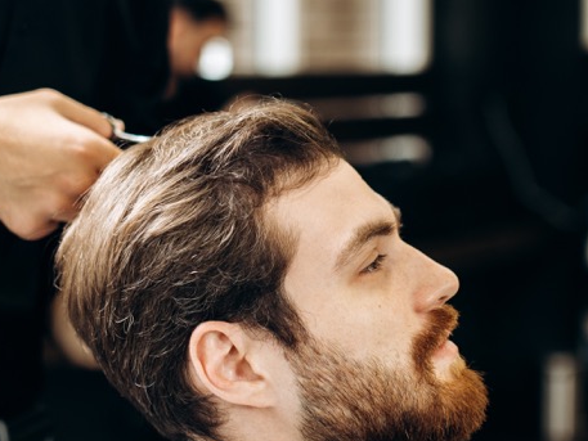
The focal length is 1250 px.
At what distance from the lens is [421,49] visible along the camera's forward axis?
4.88m

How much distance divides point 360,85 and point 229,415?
350cm

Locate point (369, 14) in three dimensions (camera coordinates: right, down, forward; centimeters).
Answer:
(30, -82, 495)

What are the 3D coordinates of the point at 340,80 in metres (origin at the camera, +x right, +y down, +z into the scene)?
(0.17, -0.51, 4.49)

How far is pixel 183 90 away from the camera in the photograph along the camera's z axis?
3.33 meters

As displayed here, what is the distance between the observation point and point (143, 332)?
1.15 m

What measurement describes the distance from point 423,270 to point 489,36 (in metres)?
3.77

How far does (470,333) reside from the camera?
4.45 meters

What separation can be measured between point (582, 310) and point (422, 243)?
97cm

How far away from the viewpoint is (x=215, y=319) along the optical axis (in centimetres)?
113

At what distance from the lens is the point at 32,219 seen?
1.08 metres

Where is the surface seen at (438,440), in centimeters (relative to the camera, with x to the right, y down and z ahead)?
(13, 20, 115)

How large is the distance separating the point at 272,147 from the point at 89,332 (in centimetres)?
25

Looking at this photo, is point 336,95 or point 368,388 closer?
point 368,388

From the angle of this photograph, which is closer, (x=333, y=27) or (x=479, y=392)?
(x=479, y=392)

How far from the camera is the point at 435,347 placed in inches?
46.2

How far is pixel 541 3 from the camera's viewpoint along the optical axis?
15.4 ft

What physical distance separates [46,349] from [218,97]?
0.91m

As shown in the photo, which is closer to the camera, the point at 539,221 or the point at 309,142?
the point at 309,142

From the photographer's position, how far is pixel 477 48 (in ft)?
15.8

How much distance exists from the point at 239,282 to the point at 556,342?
3.75 m
